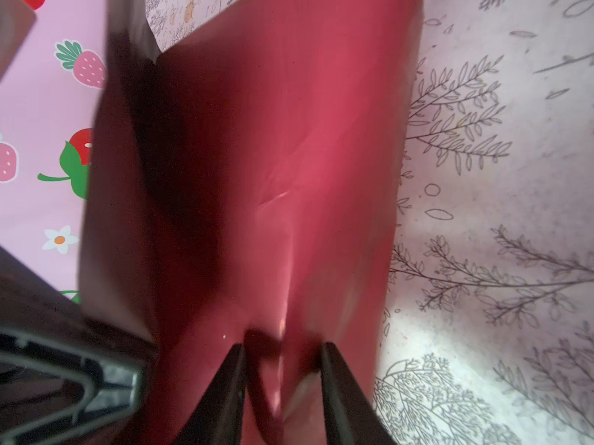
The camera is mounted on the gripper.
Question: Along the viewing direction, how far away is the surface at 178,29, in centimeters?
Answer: roughly 28.5 centimeters

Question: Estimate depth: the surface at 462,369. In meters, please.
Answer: roughly 0.117 meters

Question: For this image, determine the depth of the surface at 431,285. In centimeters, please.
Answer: roughly 12.4 centimeters

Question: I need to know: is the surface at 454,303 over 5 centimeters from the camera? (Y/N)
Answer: Y

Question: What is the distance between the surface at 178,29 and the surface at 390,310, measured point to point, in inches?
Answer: roughly 13.9 inches

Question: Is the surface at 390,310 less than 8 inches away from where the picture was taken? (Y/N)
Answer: Y

